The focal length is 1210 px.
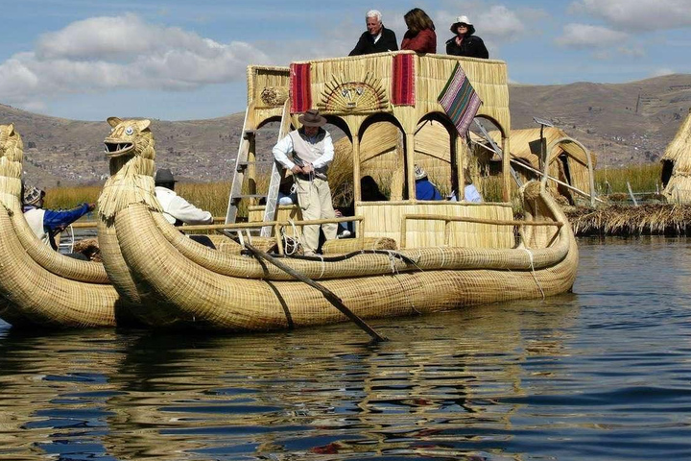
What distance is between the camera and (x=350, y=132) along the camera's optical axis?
13425 millimetres

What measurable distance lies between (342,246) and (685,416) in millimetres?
5960

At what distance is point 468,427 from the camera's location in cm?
703

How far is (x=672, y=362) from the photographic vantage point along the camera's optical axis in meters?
9.27

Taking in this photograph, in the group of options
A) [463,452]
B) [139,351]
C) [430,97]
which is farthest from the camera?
[430,97]

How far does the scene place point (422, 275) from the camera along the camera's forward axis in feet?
41.4

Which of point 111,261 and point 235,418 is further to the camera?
point 111,261

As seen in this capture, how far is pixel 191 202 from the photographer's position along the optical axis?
93.3 ft

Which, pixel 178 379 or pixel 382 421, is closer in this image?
pixel 382 421

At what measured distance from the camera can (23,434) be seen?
23.3 feet

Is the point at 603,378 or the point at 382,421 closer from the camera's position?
the point at 382,421

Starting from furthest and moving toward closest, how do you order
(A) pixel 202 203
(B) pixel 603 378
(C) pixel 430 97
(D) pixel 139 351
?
(A) pixel 202 203 → (C) pixel 430 97 → (D) pixel 139 351 → (B) pixel 603 378

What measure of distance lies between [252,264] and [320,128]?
2843 mm

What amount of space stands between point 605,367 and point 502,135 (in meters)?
6.12

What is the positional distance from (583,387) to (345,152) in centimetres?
1540

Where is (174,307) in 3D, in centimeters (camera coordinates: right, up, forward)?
(-149, -67, 1058)

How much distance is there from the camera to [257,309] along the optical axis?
10963 mm

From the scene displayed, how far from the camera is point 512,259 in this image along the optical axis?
13.8 m

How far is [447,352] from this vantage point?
32.8ft

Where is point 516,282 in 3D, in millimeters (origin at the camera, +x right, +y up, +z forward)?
(1957, -598, 13883)

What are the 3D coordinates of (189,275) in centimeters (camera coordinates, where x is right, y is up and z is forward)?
(-134, -38, 1042)

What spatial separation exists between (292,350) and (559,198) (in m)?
23.2

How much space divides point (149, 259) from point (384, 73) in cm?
397
